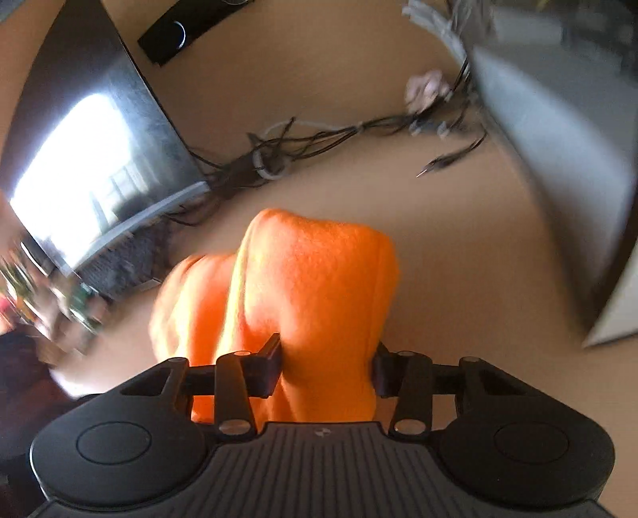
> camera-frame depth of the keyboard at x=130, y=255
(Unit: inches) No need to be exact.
about 20 inches
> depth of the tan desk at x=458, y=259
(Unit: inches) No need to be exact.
about 10 inches
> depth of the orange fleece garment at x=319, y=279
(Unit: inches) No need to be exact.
about 5 inches
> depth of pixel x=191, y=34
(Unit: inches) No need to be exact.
about 14 inches
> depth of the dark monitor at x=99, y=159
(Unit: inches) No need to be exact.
about 14 inches
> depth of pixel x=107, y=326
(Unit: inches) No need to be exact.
about 19 inches
